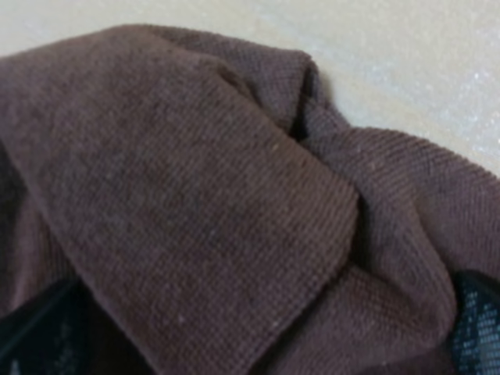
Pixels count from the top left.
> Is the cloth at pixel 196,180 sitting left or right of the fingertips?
left
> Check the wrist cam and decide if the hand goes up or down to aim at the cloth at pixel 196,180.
up
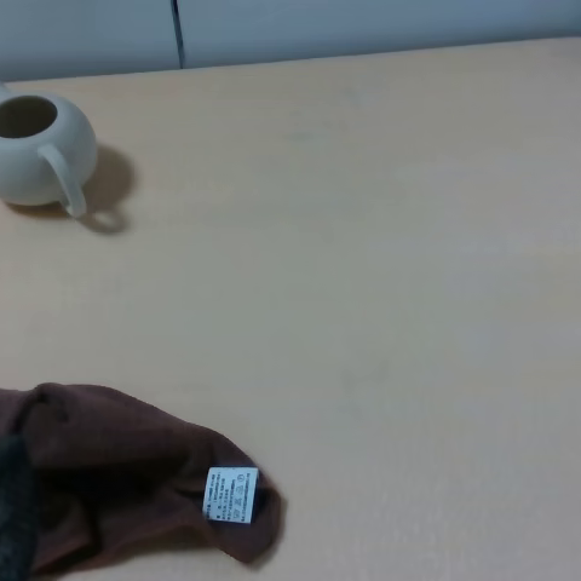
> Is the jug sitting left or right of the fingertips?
left
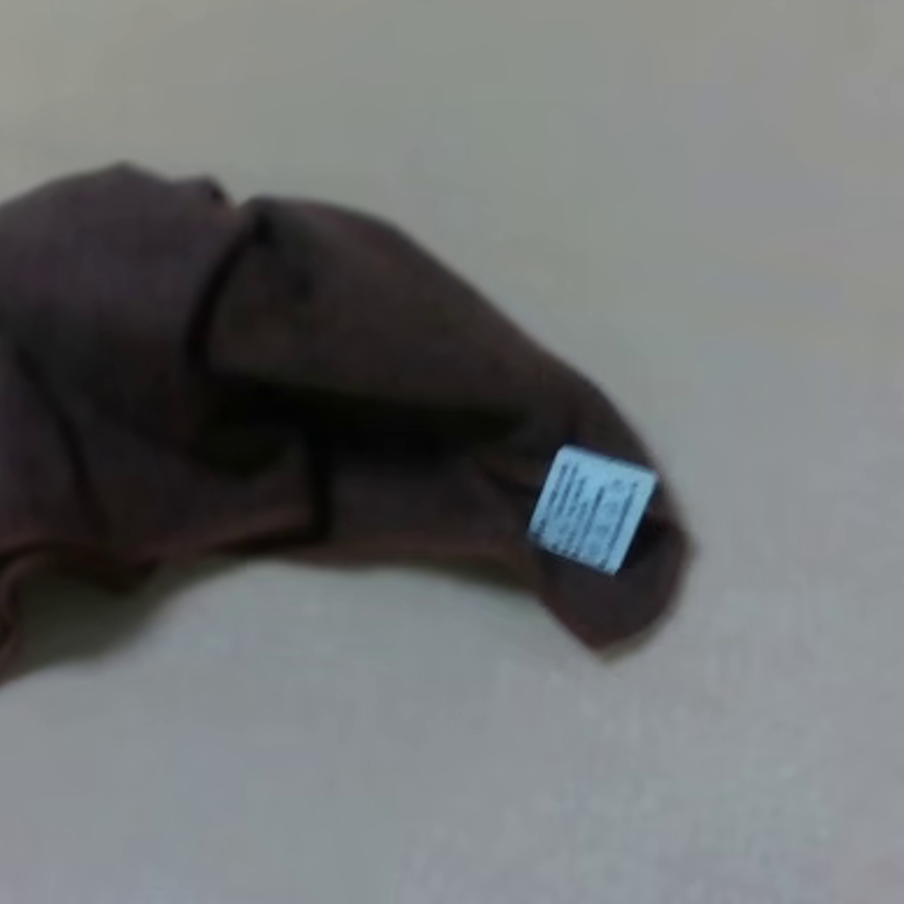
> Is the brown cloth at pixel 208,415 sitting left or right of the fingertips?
left
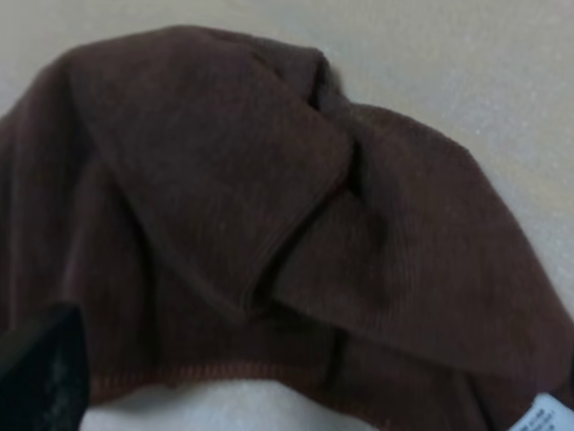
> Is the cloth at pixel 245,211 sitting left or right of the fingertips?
left
